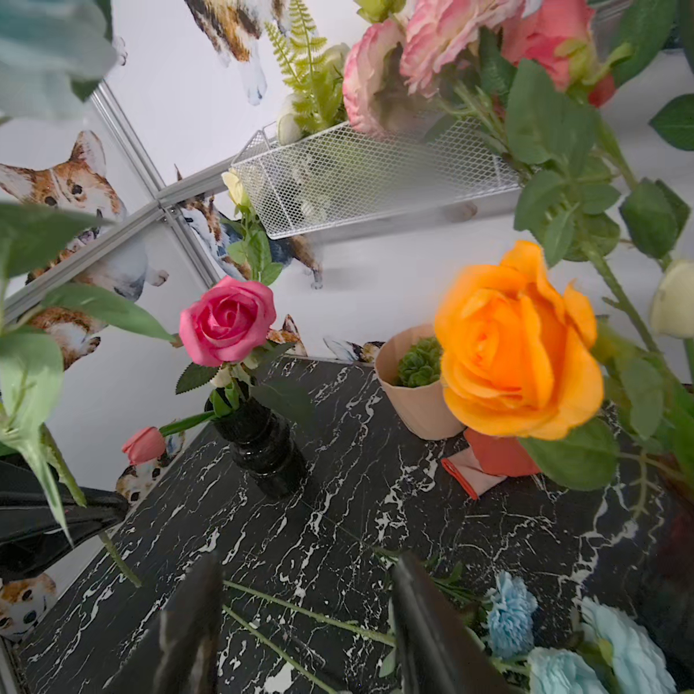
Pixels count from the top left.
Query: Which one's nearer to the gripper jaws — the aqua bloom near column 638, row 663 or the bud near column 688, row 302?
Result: The bud
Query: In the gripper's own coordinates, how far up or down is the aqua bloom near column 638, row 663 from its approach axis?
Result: Down: 0.241 m
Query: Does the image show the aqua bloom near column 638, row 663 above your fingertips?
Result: No
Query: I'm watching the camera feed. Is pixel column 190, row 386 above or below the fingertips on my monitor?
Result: Above
